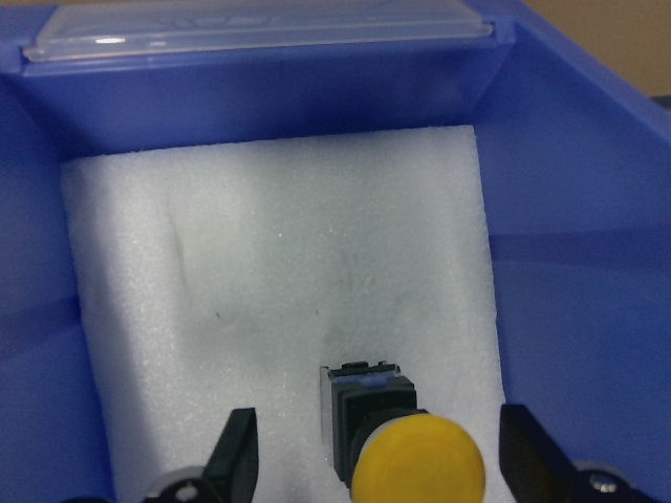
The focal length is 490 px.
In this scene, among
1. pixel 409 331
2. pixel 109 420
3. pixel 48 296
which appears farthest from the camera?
pixel 409 331

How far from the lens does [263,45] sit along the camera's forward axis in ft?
0.53

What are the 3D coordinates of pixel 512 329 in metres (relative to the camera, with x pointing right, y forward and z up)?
(0.075, 0.211, -0.033)

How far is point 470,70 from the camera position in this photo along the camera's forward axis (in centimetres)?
18.9

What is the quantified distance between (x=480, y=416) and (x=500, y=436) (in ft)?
0.24

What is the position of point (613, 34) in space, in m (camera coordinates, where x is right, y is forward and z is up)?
(0.152, 0.268, 0.122)

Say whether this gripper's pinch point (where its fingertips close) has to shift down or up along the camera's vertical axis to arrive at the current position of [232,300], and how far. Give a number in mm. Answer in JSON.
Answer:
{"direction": "up", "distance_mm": 39}

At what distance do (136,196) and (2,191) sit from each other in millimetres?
52

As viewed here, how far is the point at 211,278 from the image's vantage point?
194 mm

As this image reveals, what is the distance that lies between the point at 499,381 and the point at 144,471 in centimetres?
15.4

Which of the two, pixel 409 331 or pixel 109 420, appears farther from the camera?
pixel 409 331

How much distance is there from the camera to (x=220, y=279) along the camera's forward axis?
0.640ft

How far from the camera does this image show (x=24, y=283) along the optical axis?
0.15m

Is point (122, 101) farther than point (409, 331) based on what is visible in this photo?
No

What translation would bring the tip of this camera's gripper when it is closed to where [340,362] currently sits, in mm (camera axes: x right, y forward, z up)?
(-12, 45, 12)

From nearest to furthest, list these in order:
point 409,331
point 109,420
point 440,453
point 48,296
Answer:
1. point 440,453
2. point 48,296
3. point 109,420
4. point 409,331

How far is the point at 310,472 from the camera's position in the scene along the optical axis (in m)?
0.20

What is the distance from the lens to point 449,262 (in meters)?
0.21

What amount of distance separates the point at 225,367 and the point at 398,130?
0.12m

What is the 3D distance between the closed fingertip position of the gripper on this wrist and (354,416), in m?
0.009

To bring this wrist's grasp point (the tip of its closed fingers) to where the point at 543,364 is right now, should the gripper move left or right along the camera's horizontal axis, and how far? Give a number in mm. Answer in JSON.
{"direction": "right", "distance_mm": 69}

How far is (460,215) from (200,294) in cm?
11.7

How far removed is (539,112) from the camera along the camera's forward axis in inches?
6.87

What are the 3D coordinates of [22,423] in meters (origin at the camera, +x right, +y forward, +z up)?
(-0.087, 0.133, -0.047)

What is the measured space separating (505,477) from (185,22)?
0.18m

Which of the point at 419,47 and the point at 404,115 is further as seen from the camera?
the point at 404,115

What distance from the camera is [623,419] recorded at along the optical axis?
15.6 cm
